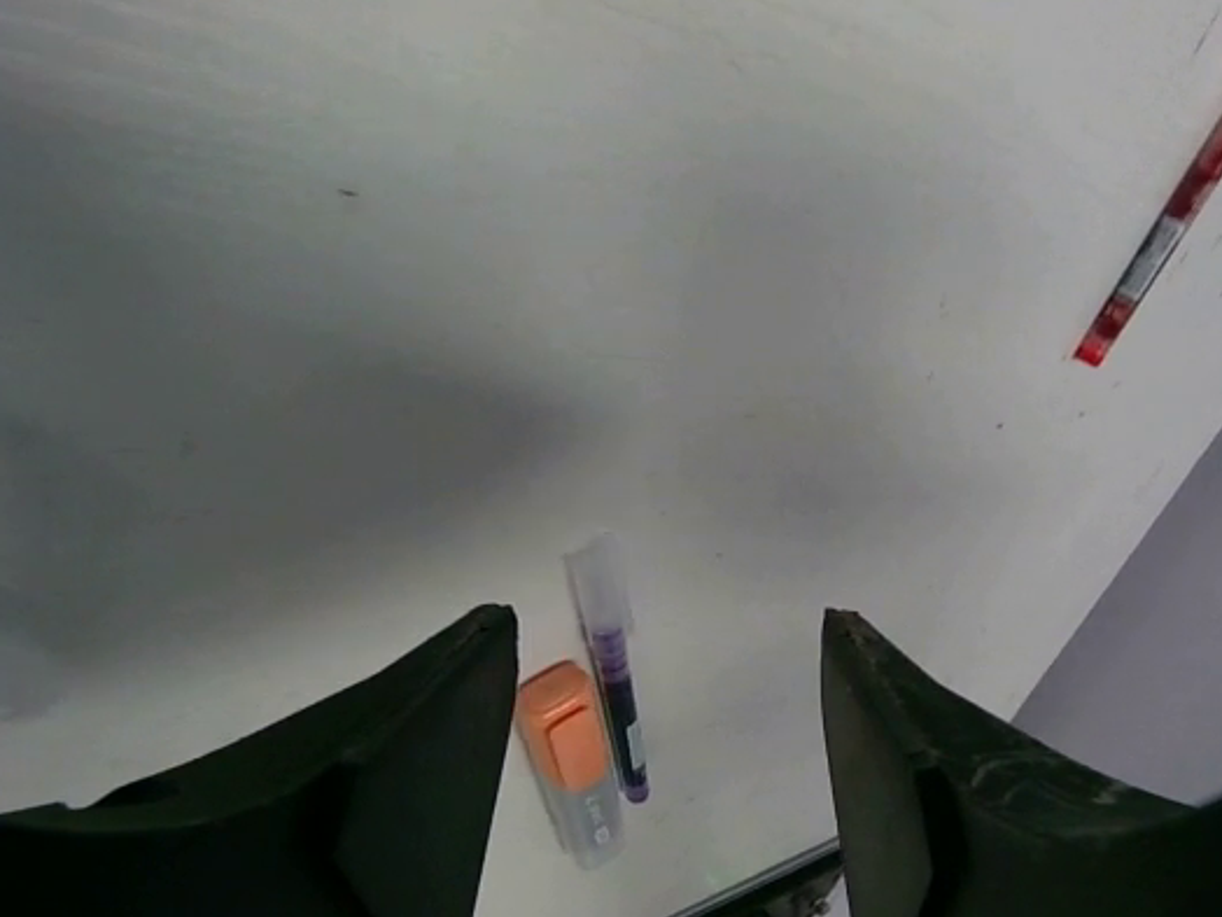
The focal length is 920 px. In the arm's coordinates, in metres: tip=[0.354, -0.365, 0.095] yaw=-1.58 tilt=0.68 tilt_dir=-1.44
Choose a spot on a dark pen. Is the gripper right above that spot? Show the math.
Dark pen: at (616, 698)
Where the gripper would land: (447, 402)
Offset right in the image ~ 0.026 m
Offset up in the image ~ -0.129 m
Image right, in the arm's axes = (cos(yaw), sin(yaw)) = (cos(-1.58), sin(-1.58)) = (-0.009, -1.000)
Image up, in the arm's axes = (-sin(yaw), cos(yaw)) = (1.000, -0.009)
Move = offset right * image right + offset up * image up = 0.026 * (-0.009, -1.000) + (-0.129) * (1.000, -0.009) = (-0.129, -0.025) m
Goal = tip + move = (0.354, -0.365) + (-0.129, -0.025) = (0.225, -0.390) m
Length of the move = sqrt((-0.129)**2 + (-0.025)**2) = 0.131 m
Lined up (within 0.02 m)? 0.131 >= 0.02, so no
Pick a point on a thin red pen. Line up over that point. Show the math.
Thin red pen: at (1206, 171)
Where the gripper would land: (447, 402)
Offset right in the image ~ 0.278 m
Offset up in the image ~ -0.024 m (measured in the arm's xy plane; from this camera angle, the point appears above the landing spot)
Image right, in the arm's axes = (cos(yaw), sin(yaw)) = (cos(-1.58), sin(-1.58)) = (-0.009, -1.000)
Image up, in the arm's axes = (-sin(yaw), cos(yaw)) = (1.000, -0.009)
Move = offset right * image right + offset up * image up = 0.278 * (-0.009, -1.000) + (-0.024) * (1.000, -0.009) = (-0.027, -0.278) m
Goal = tip + move = (0.354, -0.365) + (-0.027, -0.278) = (0.327, -0.643) m
Length of the move = sqrt((-0.027)**2 + (-0.278)**2) = 0.279 m
Lined up already (within 0.02 m)? 0.279 >= 0.02, so no
